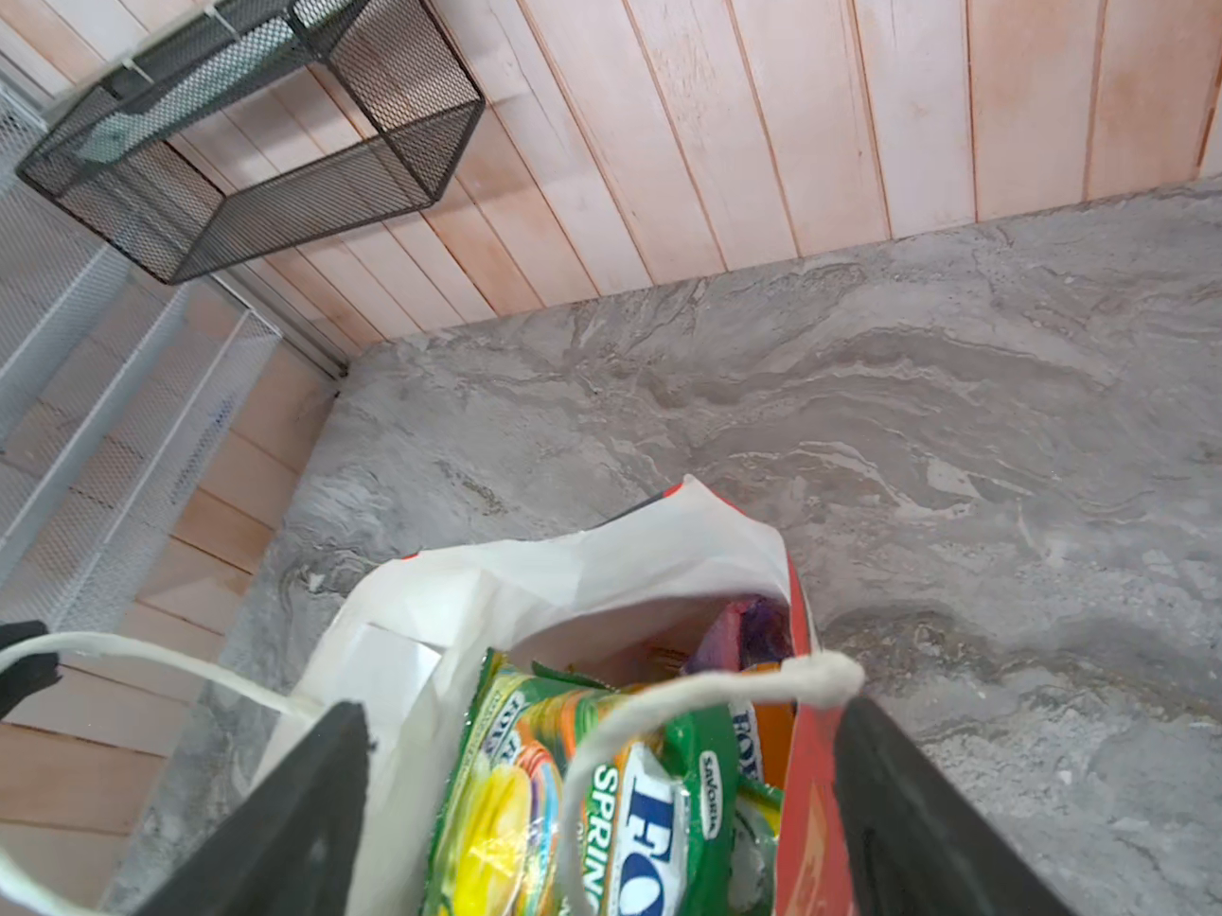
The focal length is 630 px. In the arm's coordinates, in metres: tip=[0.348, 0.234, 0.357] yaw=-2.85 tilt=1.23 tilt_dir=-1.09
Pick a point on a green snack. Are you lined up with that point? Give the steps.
Green snack: pixel (653, 863)
Where the gripper would land, going straight down: (901, 897)
Error right in the image ≈ -0.050 m
Error up in the image ≈ -0.002 m
Image right, in the arm's axes = (cos(yaw), sin(yaw)) = (cos(-2.85), sin(-2.85)) = (-0.958, -0.287)
Image up, in the arm's axes = (-sin(yaw), cos(yaw)) = (0.287, -0.958)
Move = error right · image right + error up · image up = -0.050 · (-0.958, -0.287) + (-0.002) · (0.287, -0.958) = (0.047, 0.016) m
Goal = tip + move = (0.348, 0.234) + (0.047, 0.016) = (0.395, 0.250) m
Length of the move = √(0.047² + 0.016²) = 0.050 m
Lined up (within 0.02 m)? 0.050 ≥ 0.02, so no
